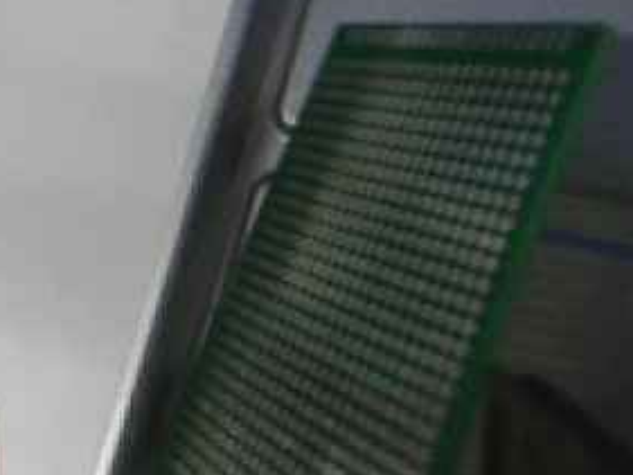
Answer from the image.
Euclidean pixel 32,39–pixel 622,280 (cm):
11.0
d(pixel 451,230, pixel 532,75) (cm):
2.0
pixel 75,343 ↔ pixel 530,424 distance (cm):
9.8
depth to pixel 622,280 (cm):
14.9
pixel 451,230 camera depth (cm):
13.1
more distant: pixel 75,343 or pixel 532,75:
pixel 75,343
